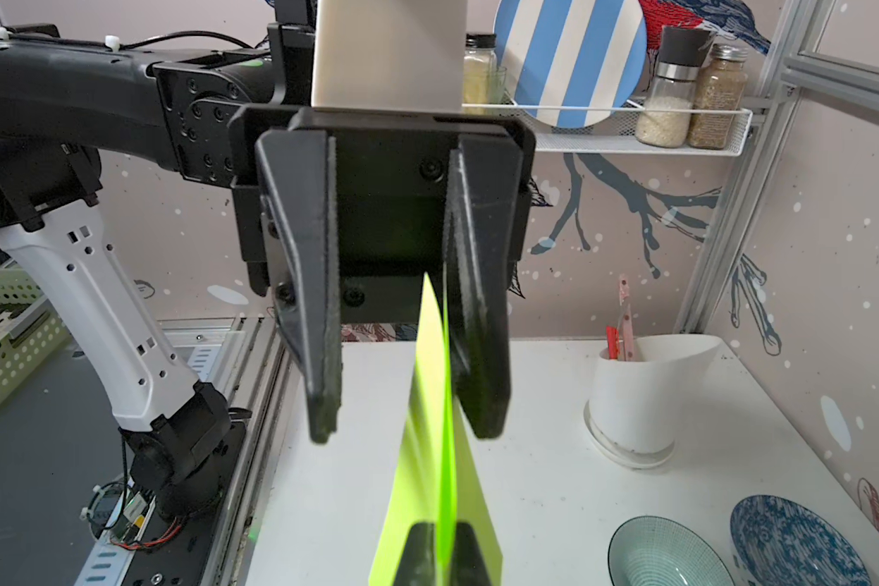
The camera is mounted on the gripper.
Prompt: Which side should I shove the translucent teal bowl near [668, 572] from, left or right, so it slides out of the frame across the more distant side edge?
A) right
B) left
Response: A) right

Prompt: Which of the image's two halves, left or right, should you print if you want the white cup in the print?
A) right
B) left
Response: A) right

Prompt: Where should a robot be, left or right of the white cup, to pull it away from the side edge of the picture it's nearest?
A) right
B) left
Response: B) left

